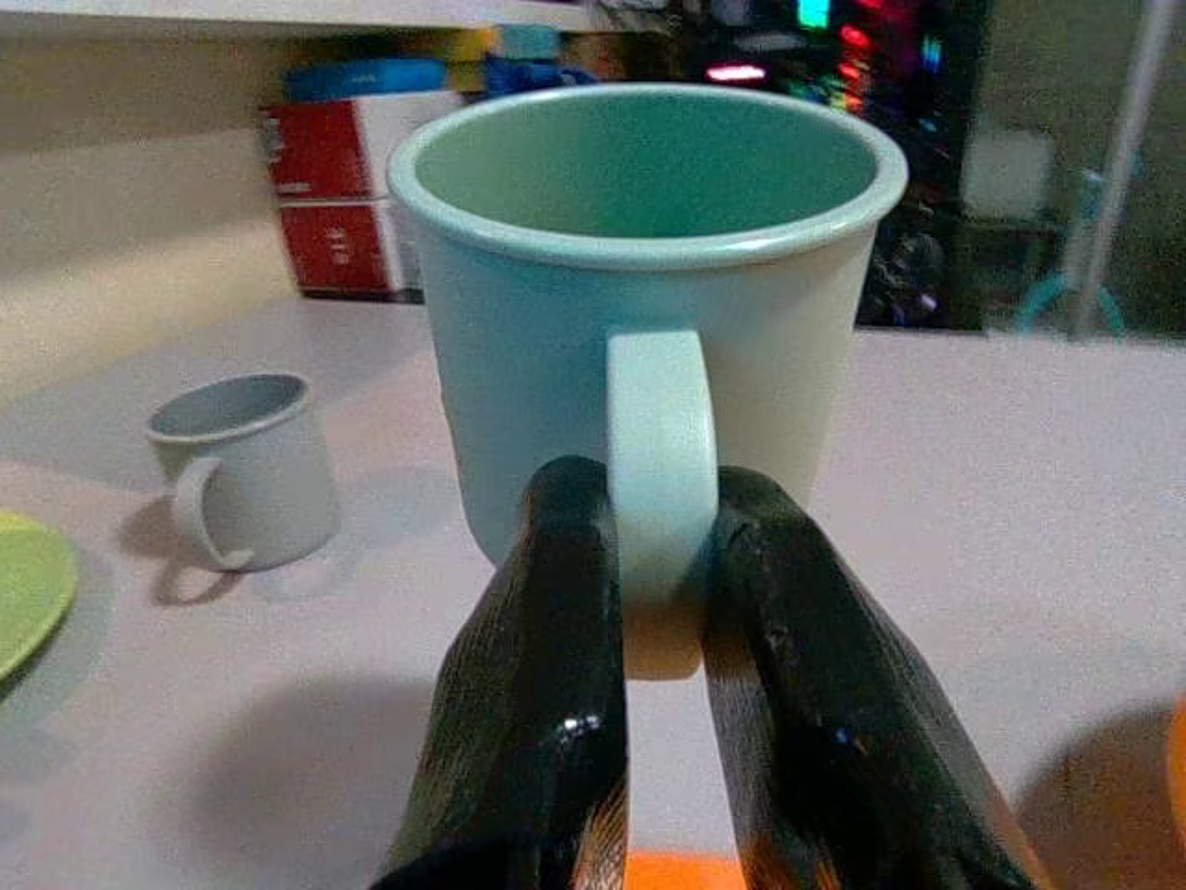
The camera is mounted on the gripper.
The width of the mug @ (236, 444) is 7.7 centimetres.
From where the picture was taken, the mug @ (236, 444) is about 33.5 centimetres away.
